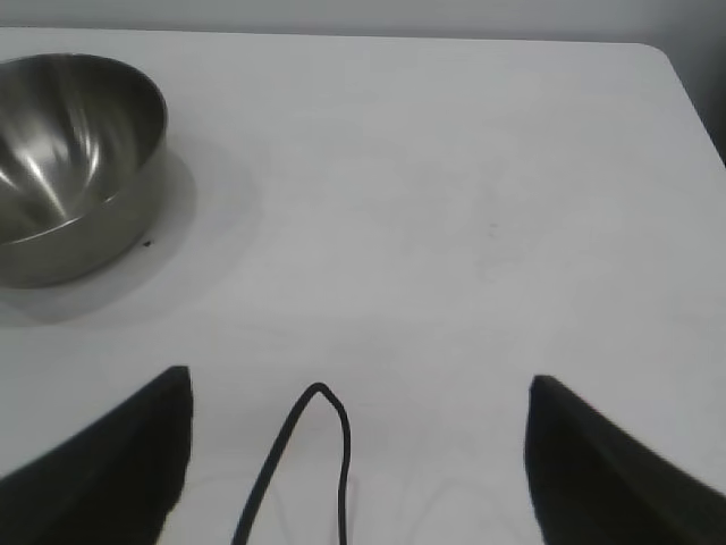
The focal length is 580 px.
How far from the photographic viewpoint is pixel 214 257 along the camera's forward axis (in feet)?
1.424

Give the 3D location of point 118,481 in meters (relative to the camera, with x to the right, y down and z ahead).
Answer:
(-0.036, 0.032, 0.084)

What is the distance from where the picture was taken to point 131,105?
461 millimetres

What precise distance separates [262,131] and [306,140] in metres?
0.044

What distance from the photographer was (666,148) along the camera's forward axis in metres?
0.506

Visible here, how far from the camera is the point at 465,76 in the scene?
588 mm

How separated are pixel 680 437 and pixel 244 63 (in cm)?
51.8

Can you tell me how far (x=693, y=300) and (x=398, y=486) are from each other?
238 mm

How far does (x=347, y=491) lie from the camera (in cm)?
31.5

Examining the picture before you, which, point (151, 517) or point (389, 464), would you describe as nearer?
point (151, 517)

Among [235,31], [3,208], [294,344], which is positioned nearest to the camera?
[294,344]

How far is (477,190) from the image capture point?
0.477m

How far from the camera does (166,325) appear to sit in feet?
1.286

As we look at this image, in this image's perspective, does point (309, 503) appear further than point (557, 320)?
No

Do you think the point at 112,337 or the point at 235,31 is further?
the point at 235,31

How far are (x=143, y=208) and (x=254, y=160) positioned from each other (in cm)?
12.4

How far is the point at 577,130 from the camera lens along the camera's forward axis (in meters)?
0.526

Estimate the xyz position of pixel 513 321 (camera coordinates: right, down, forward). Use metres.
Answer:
(0.097, 0.041, 0.387)

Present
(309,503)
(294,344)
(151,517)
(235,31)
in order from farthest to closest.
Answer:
(235,31) > (294,344) > (309,503) > (151,517)

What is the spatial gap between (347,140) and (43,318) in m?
0.281

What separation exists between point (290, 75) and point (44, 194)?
0.260 metres

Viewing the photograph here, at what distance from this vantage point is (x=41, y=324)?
15.55 inches

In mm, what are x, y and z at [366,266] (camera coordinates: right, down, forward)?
(0, 4, 424)
